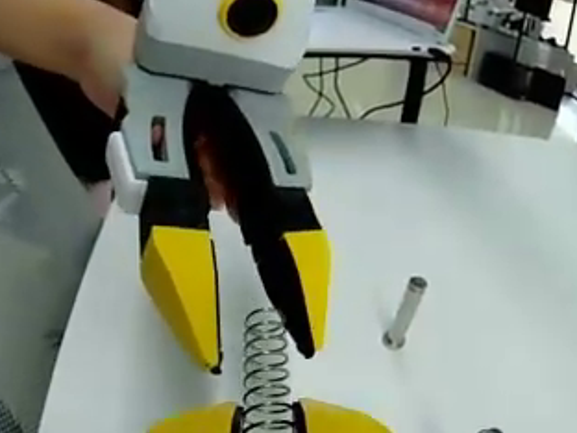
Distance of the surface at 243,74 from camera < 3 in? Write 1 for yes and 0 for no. 0
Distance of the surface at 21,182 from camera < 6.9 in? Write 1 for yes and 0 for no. 0
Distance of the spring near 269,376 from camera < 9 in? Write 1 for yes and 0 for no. 1
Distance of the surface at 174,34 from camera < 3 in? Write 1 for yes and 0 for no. 0
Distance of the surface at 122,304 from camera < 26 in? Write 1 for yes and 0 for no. 1
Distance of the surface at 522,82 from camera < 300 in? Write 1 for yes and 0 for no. 1
